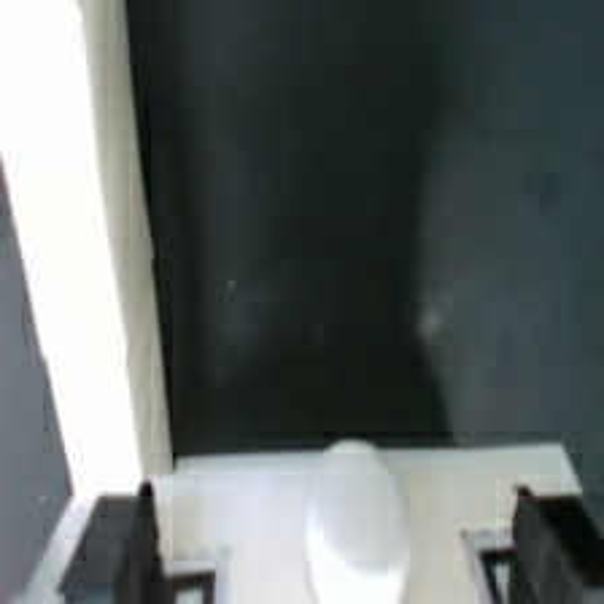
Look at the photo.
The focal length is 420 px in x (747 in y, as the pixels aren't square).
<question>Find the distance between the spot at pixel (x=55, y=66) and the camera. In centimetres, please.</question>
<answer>9.0 cm</answer>
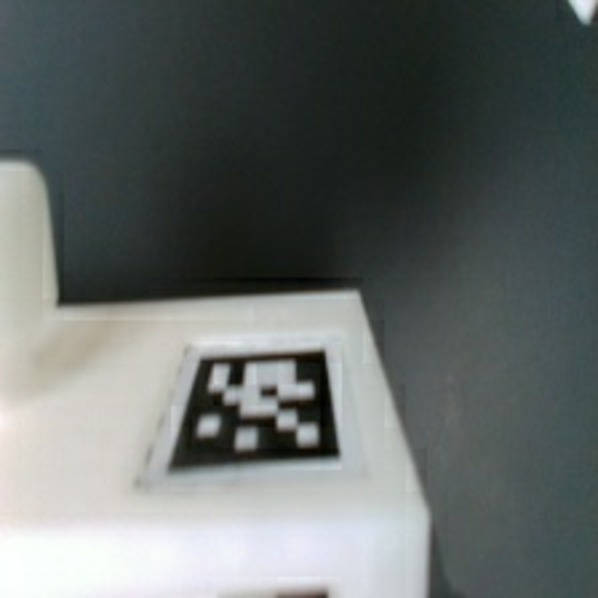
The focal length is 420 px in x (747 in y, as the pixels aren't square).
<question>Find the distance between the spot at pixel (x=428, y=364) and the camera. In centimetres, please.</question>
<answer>11.1 cm</answer>
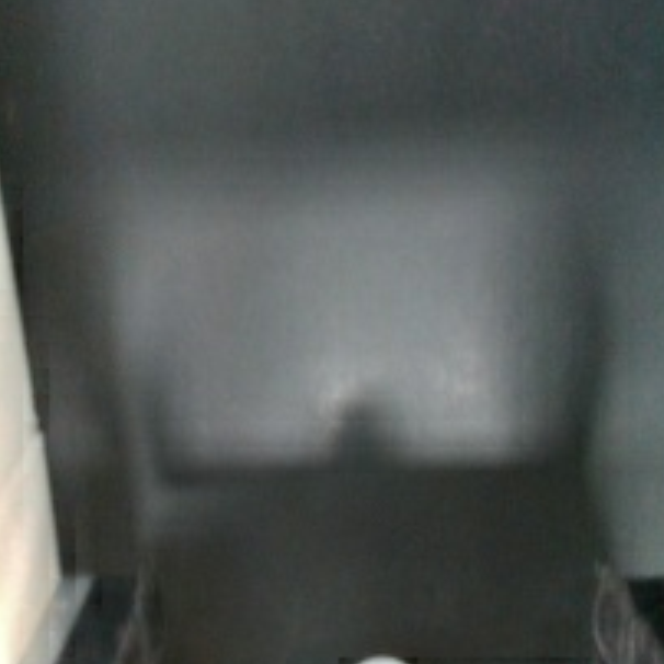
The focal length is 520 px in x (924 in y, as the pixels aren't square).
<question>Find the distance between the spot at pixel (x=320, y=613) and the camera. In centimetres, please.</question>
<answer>10.1 cm</answer>
